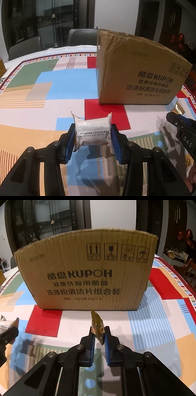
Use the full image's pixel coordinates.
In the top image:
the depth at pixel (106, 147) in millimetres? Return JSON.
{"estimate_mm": 153}
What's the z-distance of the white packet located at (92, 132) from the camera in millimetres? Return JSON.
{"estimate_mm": 98}
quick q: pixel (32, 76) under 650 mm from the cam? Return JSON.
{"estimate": true}
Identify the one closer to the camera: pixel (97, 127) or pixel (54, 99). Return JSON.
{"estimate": "pixel (97, 127)"}
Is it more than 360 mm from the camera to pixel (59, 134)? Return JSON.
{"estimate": false}
